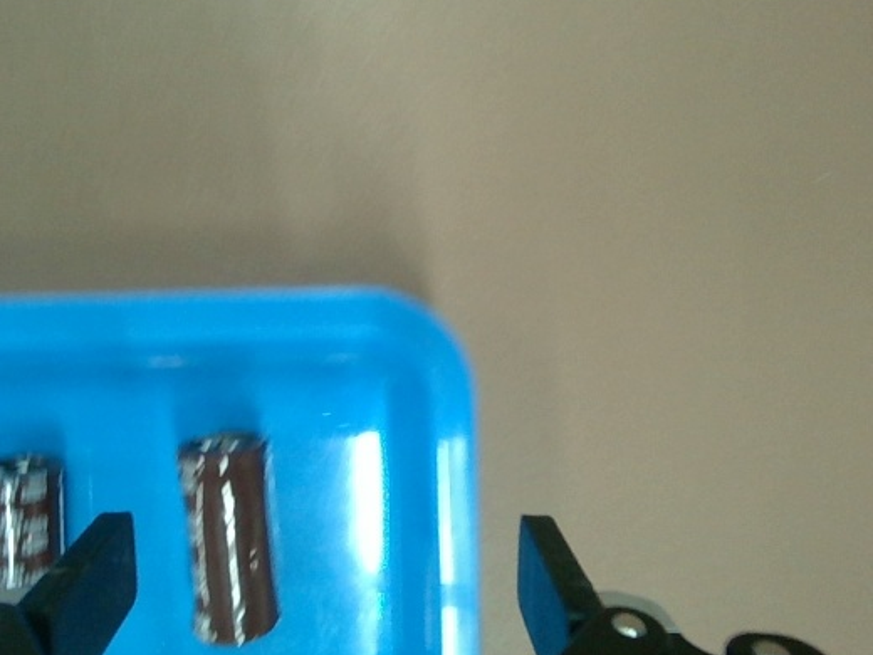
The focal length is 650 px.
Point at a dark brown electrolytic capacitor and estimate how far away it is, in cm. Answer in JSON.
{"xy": [10, 497], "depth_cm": 19.4}
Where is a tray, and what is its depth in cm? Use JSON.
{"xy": [353, 385], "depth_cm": 23.1}
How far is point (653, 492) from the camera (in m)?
0.249
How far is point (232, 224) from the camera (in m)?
0.226
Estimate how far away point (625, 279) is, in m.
0.244
